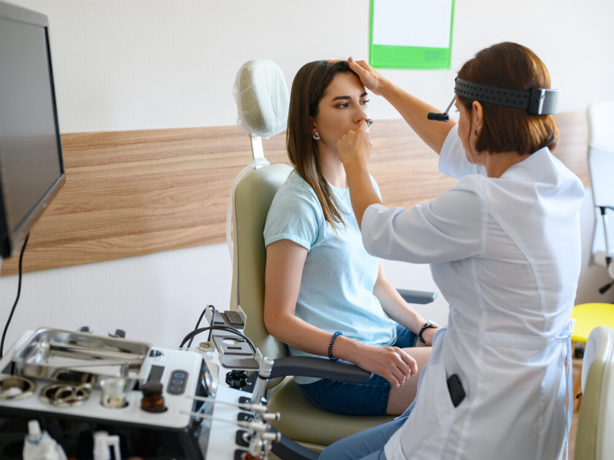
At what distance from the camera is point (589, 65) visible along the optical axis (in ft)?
9.56

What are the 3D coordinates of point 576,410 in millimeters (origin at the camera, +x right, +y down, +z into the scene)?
(1131, 755, 2425)

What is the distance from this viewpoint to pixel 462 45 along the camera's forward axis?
2441 millimetres

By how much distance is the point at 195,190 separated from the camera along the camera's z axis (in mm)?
1895

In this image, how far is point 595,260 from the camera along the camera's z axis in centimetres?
278

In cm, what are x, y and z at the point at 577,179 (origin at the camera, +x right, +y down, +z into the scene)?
(51, -9, 109)

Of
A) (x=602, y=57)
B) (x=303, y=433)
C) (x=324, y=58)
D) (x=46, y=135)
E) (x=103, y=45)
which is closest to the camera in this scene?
(x=46, y=135)

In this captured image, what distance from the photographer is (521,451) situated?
1.02 m

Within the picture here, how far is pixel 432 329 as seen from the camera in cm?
162

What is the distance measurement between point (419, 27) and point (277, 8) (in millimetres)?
653

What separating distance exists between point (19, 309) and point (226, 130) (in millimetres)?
823

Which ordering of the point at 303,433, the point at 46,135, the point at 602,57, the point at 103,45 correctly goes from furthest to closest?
the point at 602,57
the point at 103,45
the point at 303,433
the point at 46,135

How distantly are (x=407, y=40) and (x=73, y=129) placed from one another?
1326 millimetres

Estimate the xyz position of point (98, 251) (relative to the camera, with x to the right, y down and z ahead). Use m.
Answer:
(-0.62, 0.06, 1.73)

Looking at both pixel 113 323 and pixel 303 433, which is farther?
pixel 113 323

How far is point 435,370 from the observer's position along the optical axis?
1089 mm

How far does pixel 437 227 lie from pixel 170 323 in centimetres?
117

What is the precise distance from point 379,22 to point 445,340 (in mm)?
1493

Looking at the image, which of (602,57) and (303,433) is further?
(602,57)

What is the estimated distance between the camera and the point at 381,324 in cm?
159

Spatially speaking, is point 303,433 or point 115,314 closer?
point 303,433

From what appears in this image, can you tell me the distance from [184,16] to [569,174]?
48.3 inches

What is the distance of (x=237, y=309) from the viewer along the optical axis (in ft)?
4.57
